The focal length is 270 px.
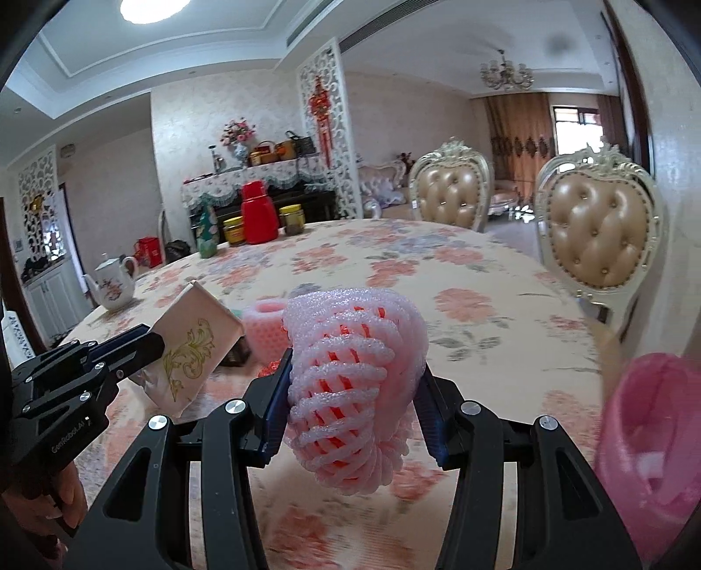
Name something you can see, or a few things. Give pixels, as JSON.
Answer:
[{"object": "pink foam fruit net", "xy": [355, 386]}, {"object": "blurred pink bin", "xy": [653, 421]}]

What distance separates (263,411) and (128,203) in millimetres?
4282

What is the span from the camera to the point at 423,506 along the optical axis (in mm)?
144

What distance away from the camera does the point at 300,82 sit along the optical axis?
2.55 m

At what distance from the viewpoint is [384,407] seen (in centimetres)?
8.5

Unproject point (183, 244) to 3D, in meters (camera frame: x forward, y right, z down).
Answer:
(2.295, -1.693, -0.455)

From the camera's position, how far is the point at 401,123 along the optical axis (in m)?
3.58

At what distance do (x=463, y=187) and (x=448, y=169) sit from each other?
0.15 meters

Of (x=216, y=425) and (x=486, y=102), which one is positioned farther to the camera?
(x=486, y=102)

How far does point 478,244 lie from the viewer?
661 millimetres

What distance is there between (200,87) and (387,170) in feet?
8.88

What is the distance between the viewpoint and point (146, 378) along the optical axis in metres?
0.14

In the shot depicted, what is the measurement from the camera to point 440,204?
1317 mm

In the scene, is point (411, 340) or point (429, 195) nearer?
point (411, 340)

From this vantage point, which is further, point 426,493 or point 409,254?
point 409,254

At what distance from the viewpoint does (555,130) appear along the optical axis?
127.24 inches

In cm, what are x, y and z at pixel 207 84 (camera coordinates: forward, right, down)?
(205.0, -164.6, -231.6)

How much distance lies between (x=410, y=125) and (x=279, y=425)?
4579 millimetres
